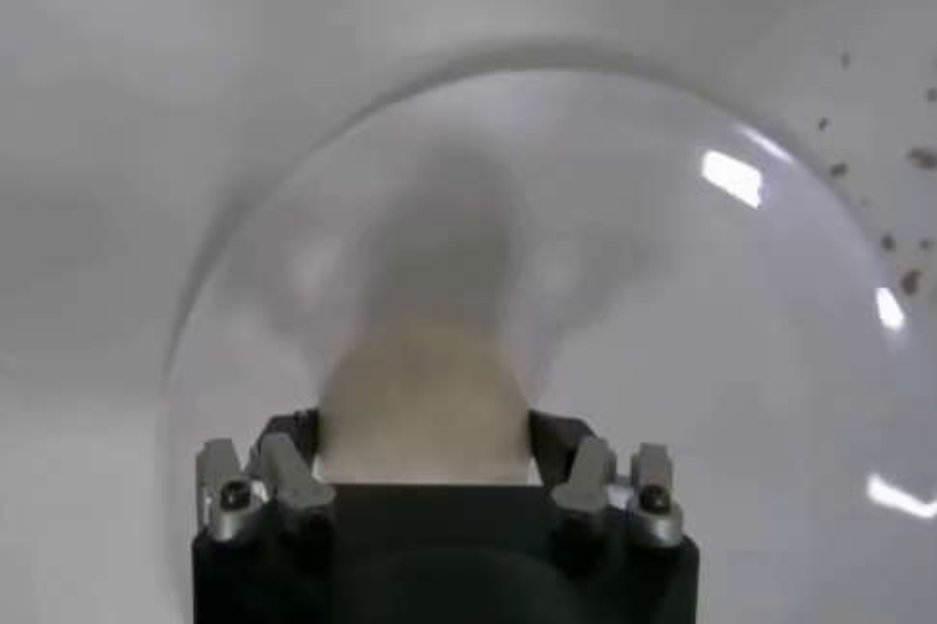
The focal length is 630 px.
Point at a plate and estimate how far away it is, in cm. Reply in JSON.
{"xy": [561, 209], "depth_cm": 26.7}
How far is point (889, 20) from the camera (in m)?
0.290
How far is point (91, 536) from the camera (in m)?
0.261
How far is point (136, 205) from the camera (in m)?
0.265
